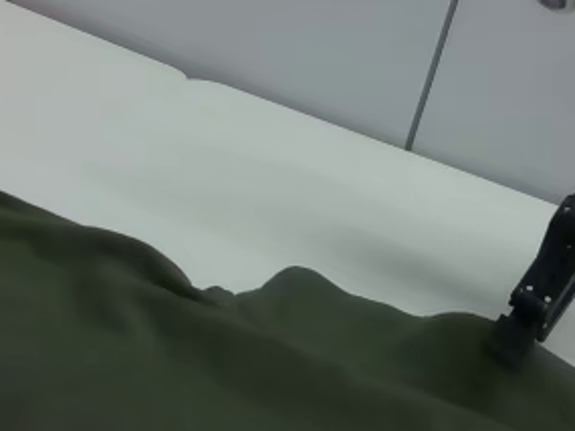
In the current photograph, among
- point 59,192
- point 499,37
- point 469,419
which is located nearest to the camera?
point 469,419

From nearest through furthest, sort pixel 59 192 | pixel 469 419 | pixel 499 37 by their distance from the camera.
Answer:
pixel 469 419, pixel 59 192, pixel 499 37

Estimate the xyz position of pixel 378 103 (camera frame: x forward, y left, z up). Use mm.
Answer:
(953, -70, 87)

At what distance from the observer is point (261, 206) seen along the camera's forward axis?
75.4cm

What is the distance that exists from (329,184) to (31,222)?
26.1 centimetres

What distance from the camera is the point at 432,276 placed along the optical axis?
721 mm

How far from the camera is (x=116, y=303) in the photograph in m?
0.57

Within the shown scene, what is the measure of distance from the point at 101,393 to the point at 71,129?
324 mm

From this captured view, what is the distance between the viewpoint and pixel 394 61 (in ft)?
3.08

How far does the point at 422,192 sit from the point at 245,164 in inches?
5.12

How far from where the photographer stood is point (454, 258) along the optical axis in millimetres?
760

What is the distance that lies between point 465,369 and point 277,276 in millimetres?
113

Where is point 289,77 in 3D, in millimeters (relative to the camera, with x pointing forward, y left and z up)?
(975, -2, 110)

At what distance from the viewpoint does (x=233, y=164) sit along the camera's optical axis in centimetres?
81.7

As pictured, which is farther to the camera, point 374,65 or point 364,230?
point 374,65

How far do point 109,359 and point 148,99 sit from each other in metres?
0.40

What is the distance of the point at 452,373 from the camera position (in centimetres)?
58.7

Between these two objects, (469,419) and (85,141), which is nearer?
(469,419)

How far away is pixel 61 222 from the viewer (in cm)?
62.9

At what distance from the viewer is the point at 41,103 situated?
0.83 m

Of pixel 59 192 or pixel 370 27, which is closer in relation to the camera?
pixel 59 192

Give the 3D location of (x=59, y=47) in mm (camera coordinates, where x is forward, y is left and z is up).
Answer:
(964, 180, 134)

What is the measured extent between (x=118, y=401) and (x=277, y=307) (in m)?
0.13
